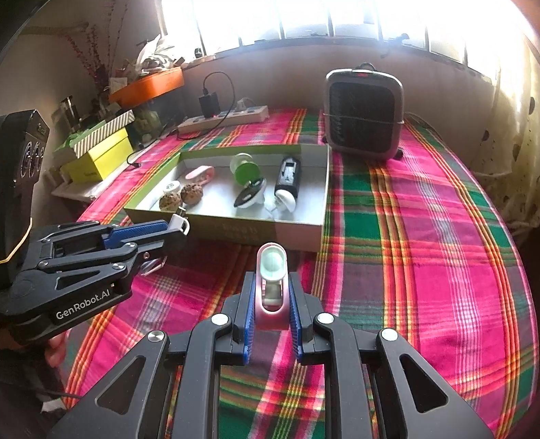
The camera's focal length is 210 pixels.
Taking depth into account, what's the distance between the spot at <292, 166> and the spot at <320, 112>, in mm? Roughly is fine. about 340 millimeters
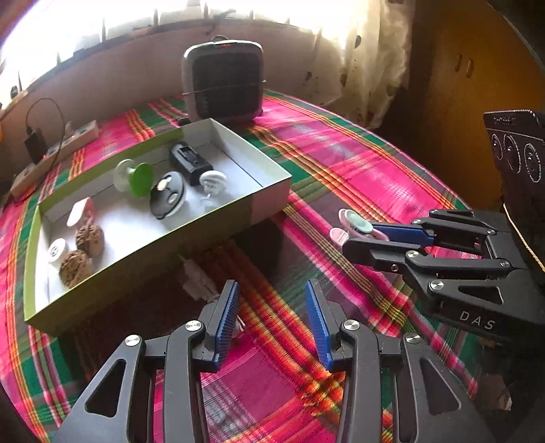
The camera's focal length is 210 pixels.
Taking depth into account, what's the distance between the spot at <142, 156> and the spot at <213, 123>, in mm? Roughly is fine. about 91 millimeters
